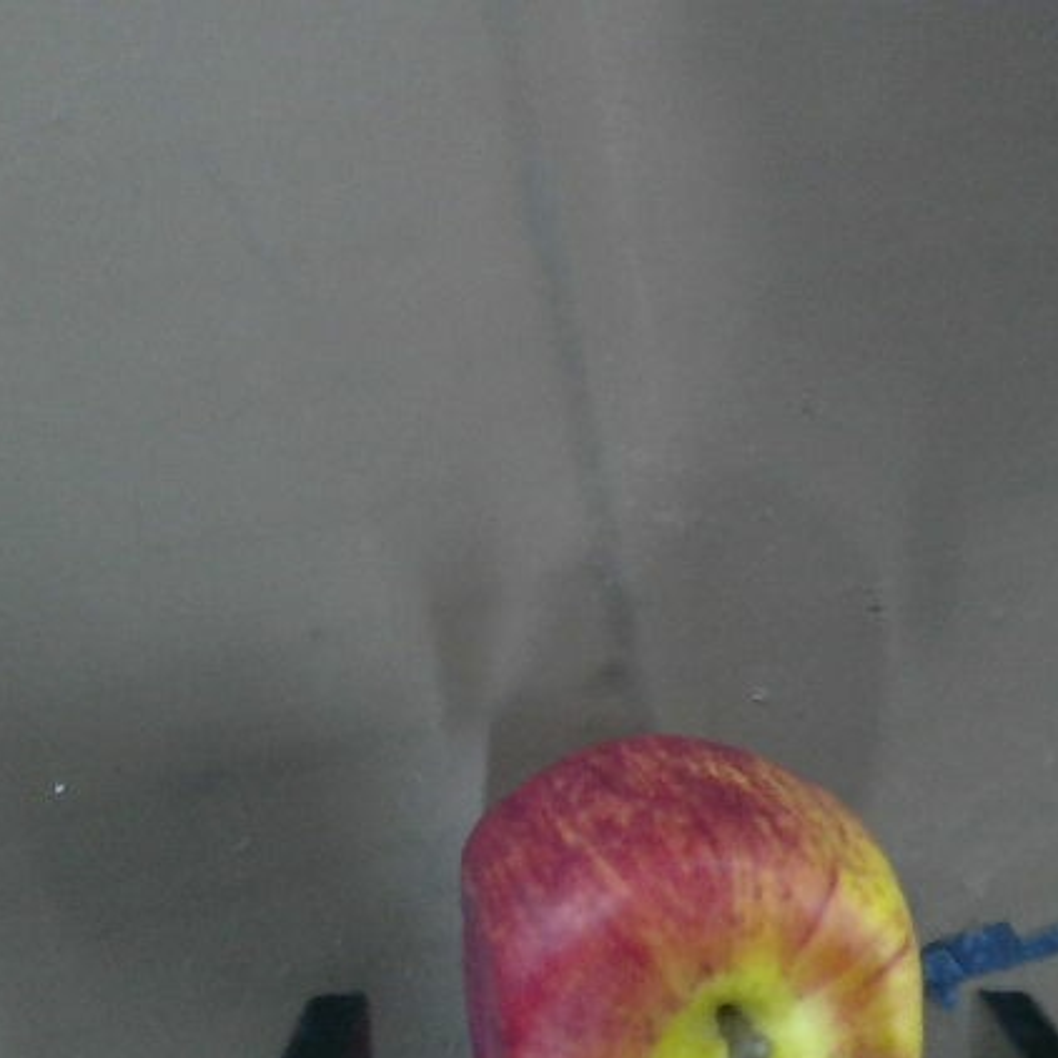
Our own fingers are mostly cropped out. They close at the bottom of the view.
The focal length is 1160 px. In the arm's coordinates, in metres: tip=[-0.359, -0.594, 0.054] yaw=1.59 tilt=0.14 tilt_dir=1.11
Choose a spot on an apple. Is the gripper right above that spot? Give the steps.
Apple: at (695, 966)
Going straight down, the gripper lands at: (678, 1022)
Gap right in the picture ≈ 0.000 m
Gap up in the picture ≈ 0.014 m
Picture right, in the arm's axes = (cos(yaw), sin(yaw)) = (cos(1.59), sin(1.59)) = (-0.019, 1.000)
Picture up, in the arm's axes = (-sin(yaw), cos(yaw)) = (-1.000, -0.019)
Move = gap right × picture right + gap up × picture up = 0.000 × (-0.019, 1.000) + 0.014 × (-1.000, -0.019) = (-0.014, 0.000) m
Target = tip + move = (-0.359, -0.594) + (-0.014, 0.000) = (-0.373, -0.594) m
Length of the move = √((-0.014)² + 0.000²) = 0.014 m
Lined up (within 0.02 m)? 0.014 < 0.02, so yes
